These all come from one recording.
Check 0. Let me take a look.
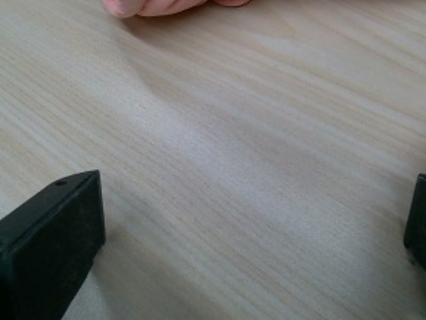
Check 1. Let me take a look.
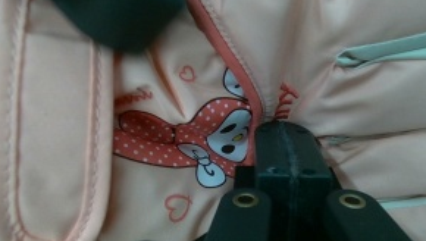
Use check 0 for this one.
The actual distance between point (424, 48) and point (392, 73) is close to 0.021 m.
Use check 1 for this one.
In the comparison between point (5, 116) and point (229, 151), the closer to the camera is point (5, 116).
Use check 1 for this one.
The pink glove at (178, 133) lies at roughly 0.111 m from the camera.
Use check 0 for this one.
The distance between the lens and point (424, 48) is 0.132 m.
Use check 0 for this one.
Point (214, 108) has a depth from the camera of 0.122 m.
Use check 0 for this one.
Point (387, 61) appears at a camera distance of 0.130 m.
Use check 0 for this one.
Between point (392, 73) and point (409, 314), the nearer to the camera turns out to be point (409, 314).
